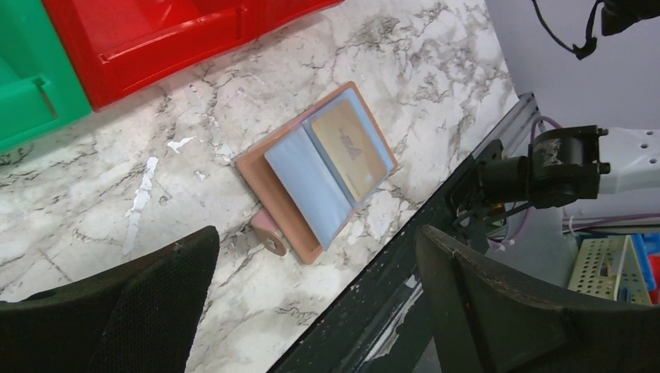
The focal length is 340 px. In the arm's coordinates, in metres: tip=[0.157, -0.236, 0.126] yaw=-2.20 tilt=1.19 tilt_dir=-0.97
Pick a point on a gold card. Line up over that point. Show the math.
Gold card: pixel (338, 128)
Going straight down, the gripper lands at: (214, 241)
Gap right in the picture: about 0.104 m
Gap up in the picture: about 0.105 m
Picture right, in the arm's axes = (cos(yaw), sin(yaw)) = (cos(-2.20), sin(-2.20)) = (-0.589, -0.808)
Picture up, in the arm's axes = (-sin(yaw), cos(yaw)) = (0.808, -0.589)
Move = gap right * picture right + gap up * picture up = 0.104 * (-0.589, -0.808) + 0.105 * (0.808, -0.589) = (0.024, -0.146) m
Goal = tip + move = (0.157, -0.236) + (0.024, -0.146) = (0.181, -0.382) m
Distance to move = sqrt(0.024^2 + (-0.146)^2) = 0.148 m
Lined up already (within 0.02 m)? 0.148 >= 0.02, so no
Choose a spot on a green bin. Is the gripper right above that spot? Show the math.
Green bin: pixel (44, 104)
Going straight down, the gripper lands at: (214, 241)
Gap right in the picture: about -0.100 m
Gap up in the picture: about 0.059 m
Picture right, in the arm's axes = (cos(yaw), sin(yaw)) = (cos(-2.20), sin(-2.20)) = (-0.589, -0.808)
Picture up, in the arm's axes = (-sin(yaw), cos(yaw)) = (0.808, -0.589)
Move = gap right * picture right + gap up * picture up = -0.100 * (-0.589, -0.808) + 0.059 * (0.808, -0.589) = (0.107, 0.046) m
Goal = tip + move = (0.157, -0.236) + (0.107, 0.046) = (0.264, -0.190) m
Distance to move = sqrt(0.107^2 + 0.046^2) = 0.116 m
Lined up (within 0.02 m)? 0.116 >= 0.02, so no
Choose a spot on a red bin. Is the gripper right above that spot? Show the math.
Red bin: pixel (131, 50)
Going straight down, the gripper lands at: (214, 241)
Gap right in the picture: about -0.069 m
Gap up in the picture: about 0.095 m
Picture right, in the arm's axes = (cos(yaw), sin(yaw)) = (cos(-2.20), sin(-2.20)) = (-0.589, -0.808)
Picture up, in the arm's axes = (-sin(yaw), cos(yaw)) = (0.808, -0.589)
Move = gap right * picture right + gap up * picture up = -0.069 * (-0.589, -0.808) + 0.095 * (0.808, -0.589) = (0.117, 0.000) m
Goal = tip + move = (0.157, -0.236) + (0.117, 0.000) = (0.274, -0.236) m
Distance to move = sqrt(0.117^2 + 0.000^2) = 0.117 m
Lined up (within 0.02 m)? 0.117 >= 0.02, so no
